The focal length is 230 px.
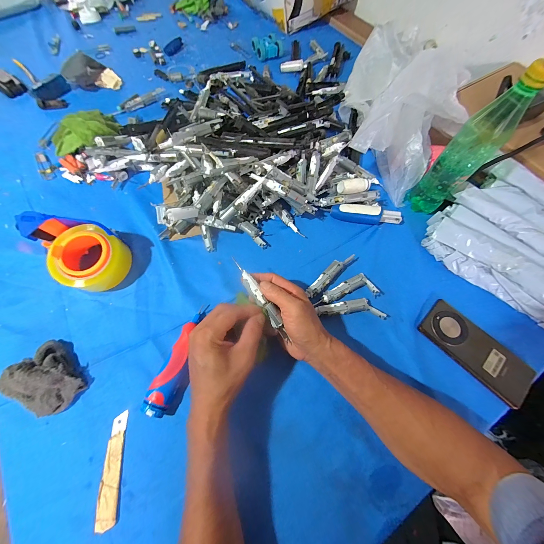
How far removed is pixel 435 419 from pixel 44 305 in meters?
0.59

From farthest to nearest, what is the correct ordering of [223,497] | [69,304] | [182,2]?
1. [182,2]
2. [69,304]
3. [223,497]

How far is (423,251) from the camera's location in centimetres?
43.0

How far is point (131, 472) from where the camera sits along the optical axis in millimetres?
298

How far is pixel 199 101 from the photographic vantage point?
496mm

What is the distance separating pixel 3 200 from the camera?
456 millimetres

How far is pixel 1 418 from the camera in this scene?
31.2 centimetres

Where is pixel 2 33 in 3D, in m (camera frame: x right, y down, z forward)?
(-0.816, -0.721, 0.693)

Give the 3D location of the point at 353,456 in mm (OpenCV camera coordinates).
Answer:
(109, 249, 309)

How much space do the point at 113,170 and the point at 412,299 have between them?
0.63 meters

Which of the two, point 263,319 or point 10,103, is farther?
point 10,103

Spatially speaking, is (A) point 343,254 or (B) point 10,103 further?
(B) point 10,103

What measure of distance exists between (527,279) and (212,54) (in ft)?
3.06

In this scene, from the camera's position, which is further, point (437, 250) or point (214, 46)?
point (214, 46)

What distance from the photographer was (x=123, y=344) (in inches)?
14.15

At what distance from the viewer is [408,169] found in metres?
0.44

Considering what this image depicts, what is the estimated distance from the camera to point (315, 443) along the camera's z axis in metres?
0.32

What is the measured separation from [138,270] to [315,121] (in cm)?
44.9

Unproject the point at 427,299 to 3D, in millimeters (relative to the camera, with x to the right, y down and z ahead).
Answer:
(272, 47, 399)

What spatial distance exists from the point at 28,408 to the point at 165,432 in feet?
0.61

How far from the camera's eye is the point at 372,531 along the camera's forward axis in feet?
0.92

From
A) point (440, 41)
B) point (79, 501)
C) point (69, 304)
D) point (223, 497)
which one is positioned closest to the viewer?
point (223, 497)

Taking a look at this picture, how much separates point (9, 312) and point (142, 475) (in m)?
0.33
